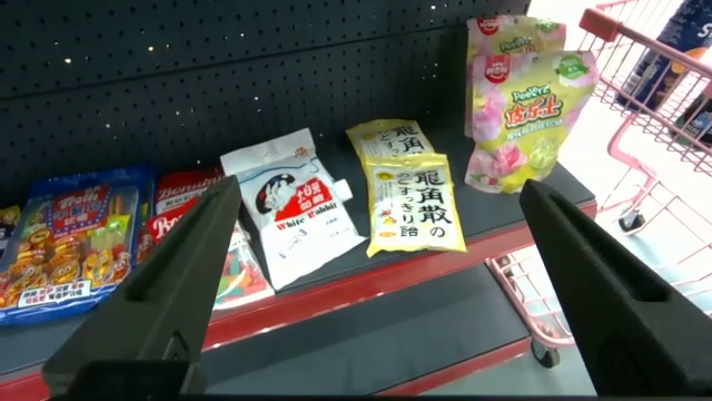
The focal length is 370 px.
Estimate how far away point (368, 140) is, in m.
0.62
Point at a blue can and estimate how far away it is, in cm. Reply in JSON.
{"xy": [685, 35], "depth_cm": 47.6}
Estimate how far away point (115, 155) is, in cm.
55.2
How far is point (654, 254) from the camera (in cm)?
119.7
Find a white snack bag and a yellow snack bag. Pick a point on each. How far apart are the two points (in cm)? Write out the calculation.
White snack bag: at (290, 196), depth ≈ 50.3 cm
Yellow snack bag: at (412, 198), depth ≈ 52.6 cm
Gap across the image ≈ 17.1 cm
Depth gap = 52.6 - 50.3 = 2.3 cm
Distance = √(gap across the image² + depth gap²) = √(17.1² + 2.3²) = 17.3 cm
